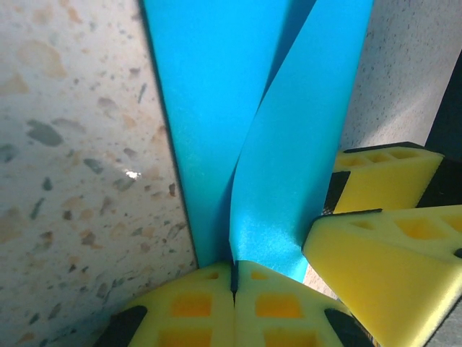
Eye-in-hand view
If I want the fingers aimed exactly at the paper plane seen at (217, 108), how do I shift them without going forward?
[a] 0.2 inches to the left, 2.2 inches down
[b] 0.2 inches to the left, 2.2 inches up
[b] 0.2 inches to the left, 2.2 inches up
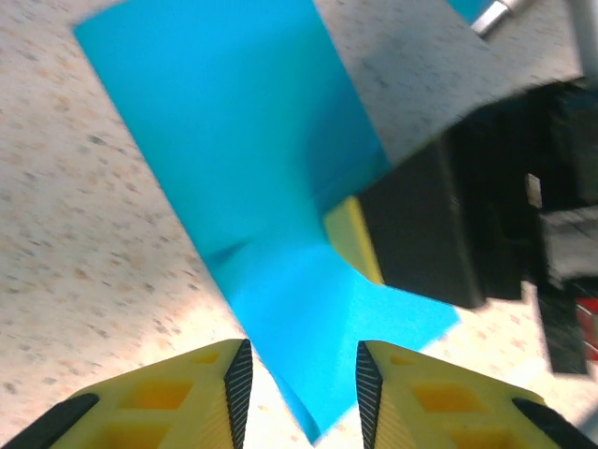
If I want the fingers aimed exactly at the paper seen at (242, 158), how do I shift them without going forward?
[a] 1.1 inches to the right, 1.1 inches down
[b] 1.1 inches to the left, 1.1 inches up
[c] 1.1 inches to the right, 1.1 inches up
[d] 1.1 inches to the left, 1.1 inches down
[b] 1.1 inches to the left, 1.1 inches up
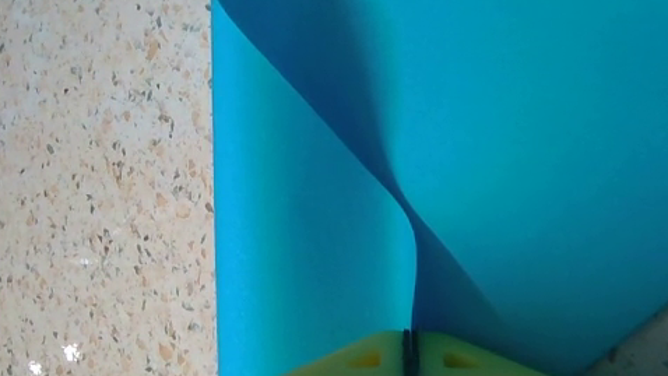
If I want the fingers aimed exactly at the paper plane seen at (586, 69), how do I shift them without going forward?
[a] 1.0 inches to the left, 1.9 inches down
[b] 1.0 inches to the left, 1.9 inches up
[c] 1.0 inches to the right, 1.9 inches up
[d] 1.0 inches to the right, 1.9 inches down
[c] 1.0 inches to the right, 1.9 inches up
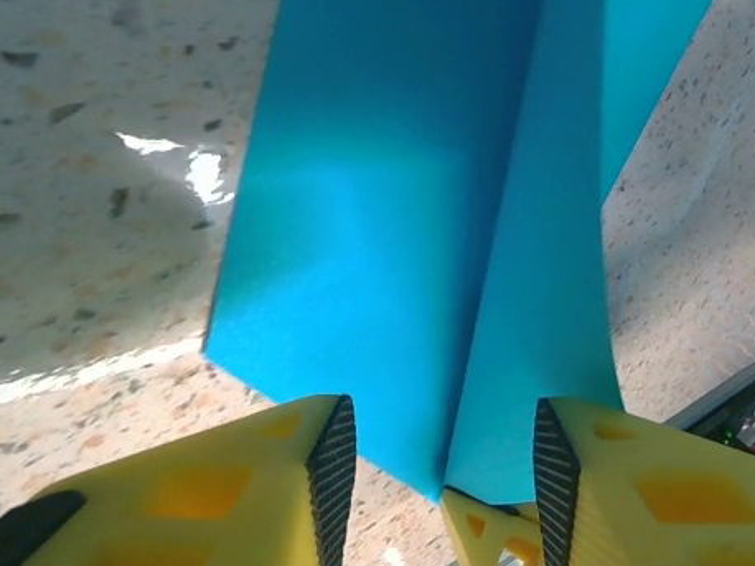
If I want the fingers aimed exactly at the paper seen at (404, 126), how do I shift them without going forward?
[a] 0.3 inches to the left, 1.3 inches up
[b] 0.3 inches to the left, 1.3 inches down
[a] 0.3 inches to the left, 1.3 inches up
